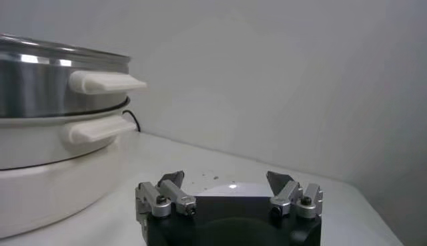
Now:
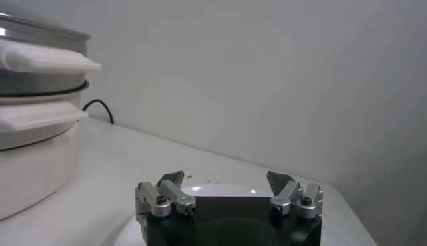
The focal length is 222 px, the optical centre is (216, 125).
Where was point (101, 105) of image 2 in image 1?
[129, 115]
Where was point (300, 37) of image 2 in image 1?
[313, 45]
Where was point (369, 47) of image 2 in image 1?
[379, 51]
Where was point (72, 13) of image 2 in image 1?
[101, 33]
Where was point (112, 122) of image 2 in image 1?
[139, 130]
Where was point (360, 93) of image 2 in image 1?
[373, 95]
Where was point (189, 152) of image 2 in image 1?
[212, 156]
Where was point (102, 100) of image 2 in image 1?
[130, 110]
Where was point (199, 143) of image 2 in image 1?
[220, 147]
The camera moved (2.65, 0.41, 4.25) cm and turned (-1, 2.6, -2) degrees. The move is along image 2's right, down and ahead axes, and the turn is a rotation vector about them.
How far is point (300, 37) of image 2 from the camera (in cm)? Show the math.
Match in image 1: (313, 45)
Lens distortion: small
With the camera's turn undone = (313, 45) rotated by (1, -2.6, 2) degrees = (305, 45)
Disparity in y = 45 - 37 = 8 px, too small to triangulate
Estimated depth ≈ 47.9 cm
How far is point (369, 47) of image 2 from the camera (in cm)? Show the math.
Match in image 1: (379, 51)
Lens distortion: small
With the camera's turn undone = (379, 51) rotated by (1, -2.6, 2) degrees = (367, 55)
Disparity in y = 55 - 47 = 8 px, too small to triangulate
Estimated depth ≈ 46.0 cm
